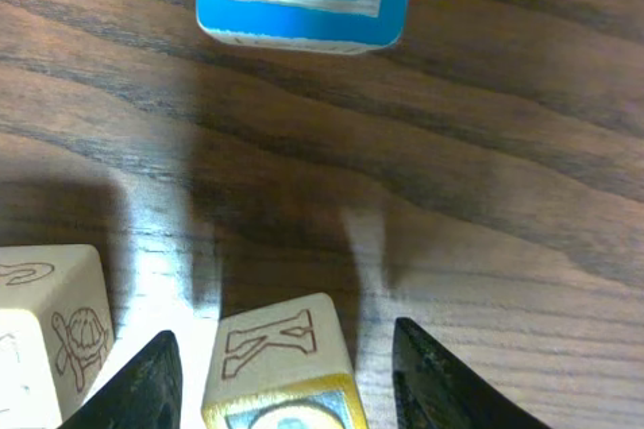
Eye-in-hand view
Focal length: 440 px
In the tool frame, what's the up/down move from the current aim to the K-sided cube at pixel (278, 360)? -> up by 0.8 cm
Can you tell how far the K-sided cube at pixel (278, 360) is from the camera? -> 8.5 cm
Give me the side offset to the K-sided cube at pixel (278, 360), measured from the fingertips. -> right by 0.1 cm
